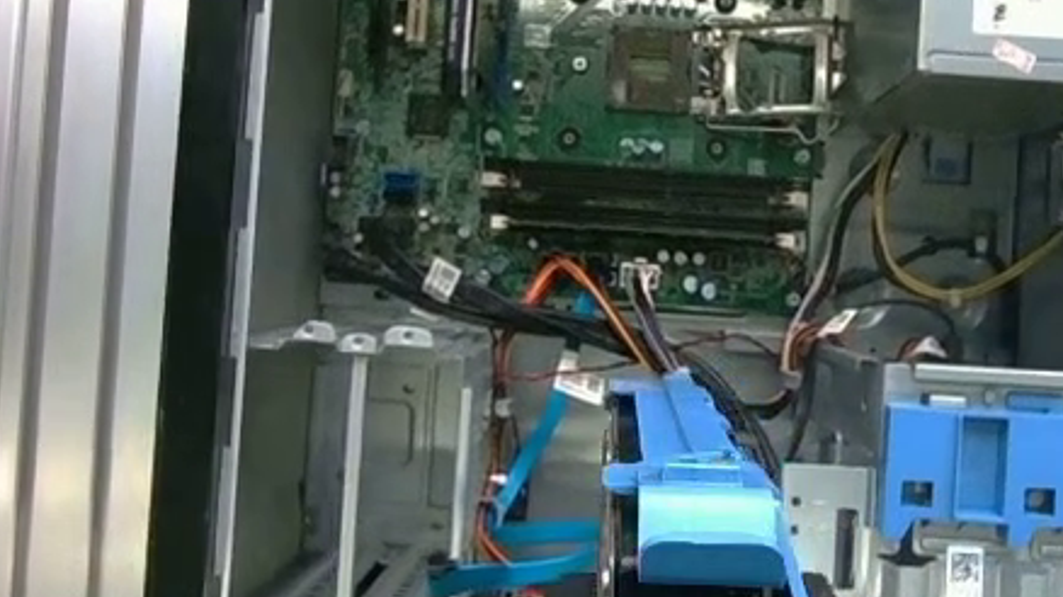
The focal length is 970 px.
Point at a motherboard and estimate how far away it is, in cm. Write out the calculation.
Location: (593, 30)
Endpoints: (343, 38), (833, 89)
Span in the image = √((833 − 343)² + (89 − 38)²) = 493 px
Actual span ≈ 24.7 cm
Distance = focal length × actual span / span in the image = 970 × 24.7 / 493 = 48.6 cm
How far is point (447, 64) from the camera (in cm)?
41.8
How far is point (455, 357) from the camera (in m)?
0.354
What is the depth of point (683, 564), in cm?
11.9
